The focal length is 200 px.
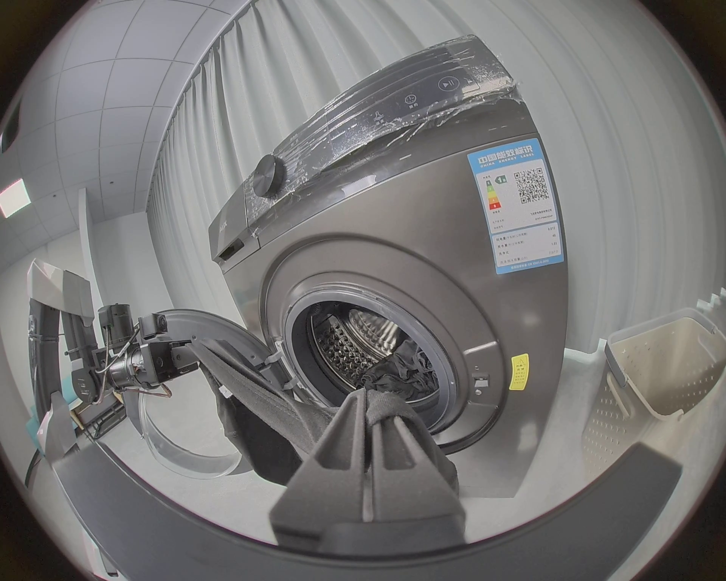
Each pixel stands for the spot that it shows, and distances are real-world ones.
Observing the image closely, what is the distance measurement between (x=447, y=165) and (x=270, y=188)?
21.1 centimetres

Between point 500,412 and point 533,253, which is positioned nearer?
point 533,253

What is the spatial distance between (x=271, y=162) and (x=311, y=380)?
1.355 feet

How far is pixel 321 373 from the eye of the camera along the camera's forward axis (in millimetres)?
437

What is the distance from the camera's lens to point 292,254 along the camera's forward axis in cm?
28.8

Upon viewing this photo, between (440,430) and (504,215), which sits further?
(440,430)

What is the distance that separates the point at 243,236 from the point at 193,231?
1853 mm

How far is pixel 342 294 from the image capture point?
260 mm

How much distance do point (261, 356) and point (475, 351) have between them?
39.4cm

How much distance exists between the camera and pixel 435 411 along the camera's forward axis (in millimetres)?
267

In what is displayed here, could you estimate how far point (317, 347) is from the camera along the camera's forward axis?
459 mm

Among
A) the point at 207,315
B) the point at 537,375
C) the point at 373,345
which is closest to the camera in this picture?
the point at 537,375

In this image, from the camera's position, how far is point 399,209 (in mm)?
184

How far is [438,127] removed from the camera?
0.136 m

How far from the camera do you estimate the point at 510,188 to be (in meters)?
0.131

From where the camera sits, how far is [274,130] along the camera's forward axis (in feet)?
2.548

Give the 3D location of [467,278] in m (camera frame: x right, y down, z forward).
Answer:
(0.101, -0.012, 0.179)

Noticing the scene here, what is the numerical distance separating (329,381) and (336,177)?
42.6cm

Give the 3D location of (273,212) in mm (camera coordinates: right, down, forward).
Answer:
(-129, -110, 254)

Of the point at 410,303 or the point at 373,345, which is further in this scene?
the point at 373,345

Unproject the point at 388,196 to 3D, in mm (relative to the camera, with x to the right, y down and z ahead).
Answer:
(25, -92, 183)

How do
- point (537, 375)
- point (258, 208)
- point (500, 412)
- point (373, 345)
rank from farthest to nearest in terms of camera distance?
1. point (373, 345)
2. point (258, 208)
3. point (500, 412)
4. point (537, 375)

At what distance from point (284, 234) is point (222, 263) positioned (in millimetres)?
255
